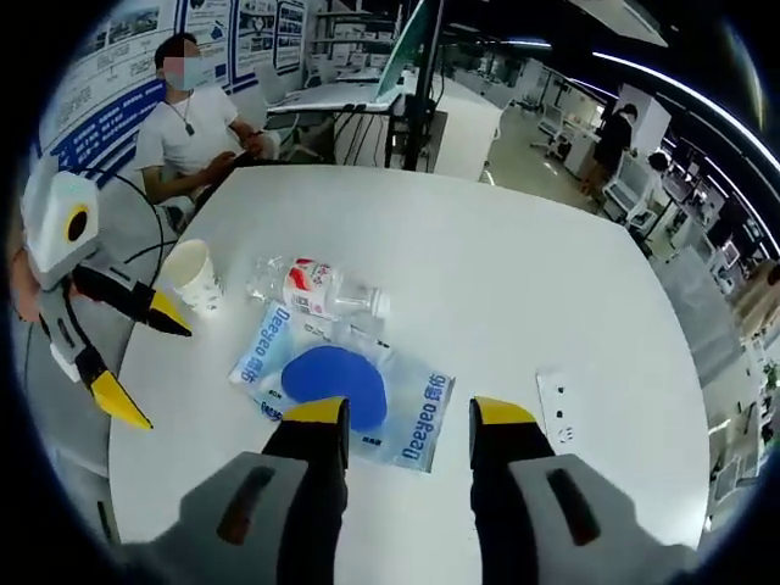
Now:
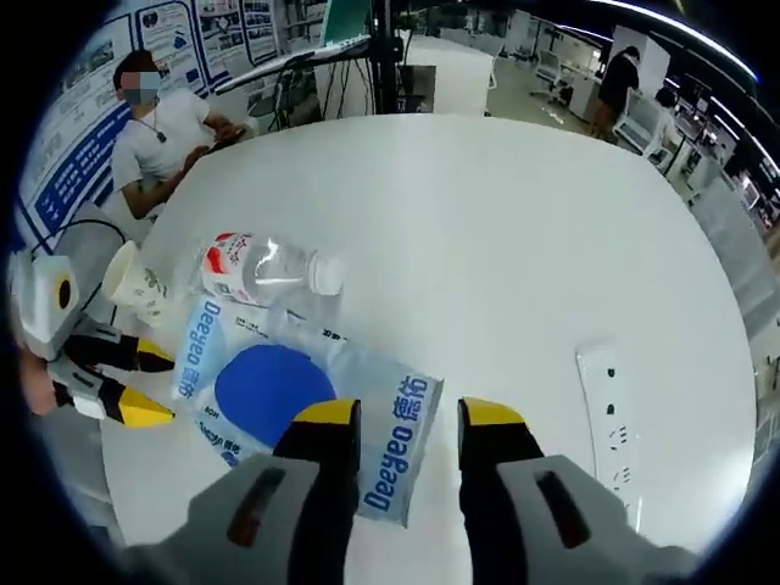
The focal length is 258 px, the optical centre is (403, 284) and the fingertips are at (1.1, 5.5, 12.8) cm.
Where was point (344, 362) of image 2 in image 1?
[391, 363]
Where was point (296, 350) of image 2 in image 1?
[355, 353]
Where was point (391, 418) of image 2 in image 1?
[423, 398]
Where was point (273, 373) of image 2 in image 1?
[335, 368]
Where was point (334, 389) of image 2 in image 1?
[383, 382]
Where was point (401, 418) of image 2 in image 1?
[429, 398]
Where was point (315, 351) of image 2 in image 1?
[370, 355]
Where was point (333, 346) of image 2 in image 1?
[384, 352]
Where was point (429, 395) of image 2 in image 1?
[446, 386]
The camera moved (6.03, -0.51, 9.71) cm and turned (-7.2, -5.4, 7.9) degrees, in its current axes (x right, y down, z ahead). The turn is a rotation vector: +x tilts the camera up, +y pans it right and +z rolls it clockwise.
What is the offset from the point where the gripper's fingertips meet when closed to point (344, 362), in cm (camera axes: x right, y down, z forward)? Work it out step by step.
Match in image 1: (391, 363)
Lens distortion: small
With the camera's turn undone = (391, 363) rotated by (7.2, 5.4, -7.9) degrees = (424, 328)
Disparity in x = 424 − 344 = 80 px
Pixels from centre = 424 − 403 = 21 px
Depth = (focal length × move right − pixels from centre × move ahead) ÷ disparity = (258 × 6.03 − 21 × 9.71) ÷ 80 = (1555.74 − 203.91) ÷ 80 = 1351.83 ÷ 80 = 16.9 cm
Right of the camera ≈ -4.1 cm
Down from the camera ≈ 5.4 cm
From the fingertips = (right, down, depth) − fingertips = (-4.1, 5.4, 16.9) − (1.1, 5.5, 12.8) = (-5.2, -0.1, 4.1) cm
Would closing now pinch that exact spot? no
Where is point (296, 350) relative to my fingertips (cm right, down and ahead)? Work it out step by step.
Match in image 1: (355, 353)
Lens distortion: too large to triangulate
Depth by eye ≈ 17.0 cm
Right of the camera ≈ -7.7 cm
Down from the camera ≈ 4.8 cm
From the fingertips = (right, down, depth) − fingertips = (-7.7, 4.8, 17.0) − (1.1, 5.5, 12.8) = (-8.8, -0.7, 4.2) cm
Would closing now pinch that exact spot? no
